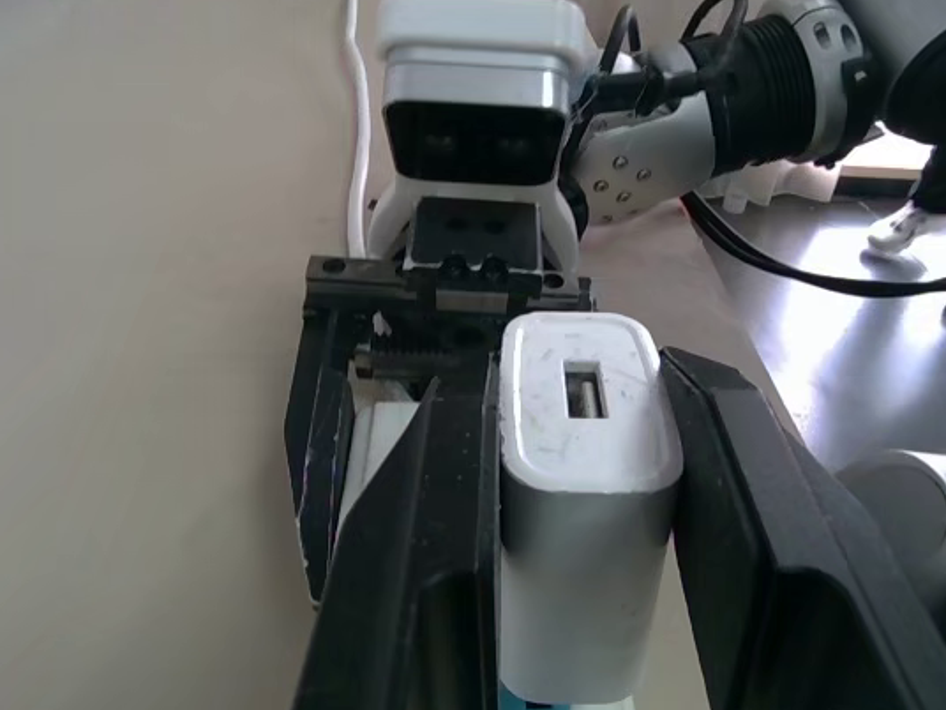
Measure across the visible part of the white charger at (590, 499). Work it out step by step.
Actual span ≈ 5.7 cm
Opposite edges: (589, 313), (592, 703)
Span in pixels = √((592 - 589)² + (703 - 313)²) = 390 px
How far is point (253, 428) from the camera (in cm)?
20.8
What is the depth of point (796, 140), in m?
0.27
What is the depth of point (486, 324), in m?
0.18
